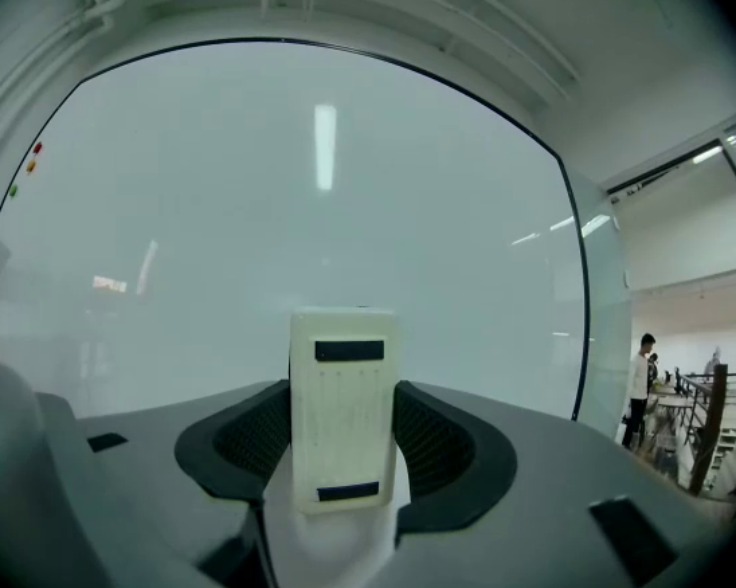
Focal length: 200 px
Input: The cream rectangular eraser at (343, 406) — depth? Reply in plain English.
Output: The range from the camera to the cream rectangular eraser at (343, 406) is 8.9 cm.
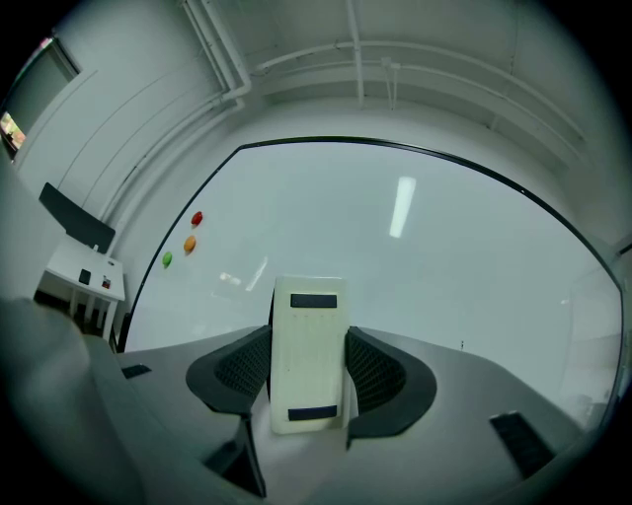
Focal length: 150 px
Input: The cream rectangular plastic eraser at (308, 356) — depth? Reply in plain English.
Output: The range from the camera to the cream rectangular plastic eraser at (308, 356) is 8.4 cm.
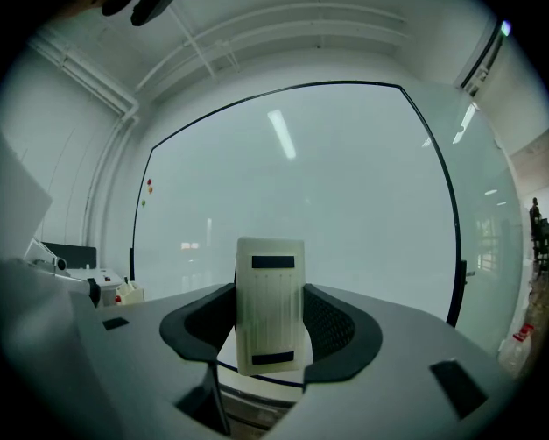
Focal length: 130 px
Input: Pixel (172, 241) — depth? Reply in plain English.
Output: The range from the camera to pixel (172, 241) is 37.0 cm.
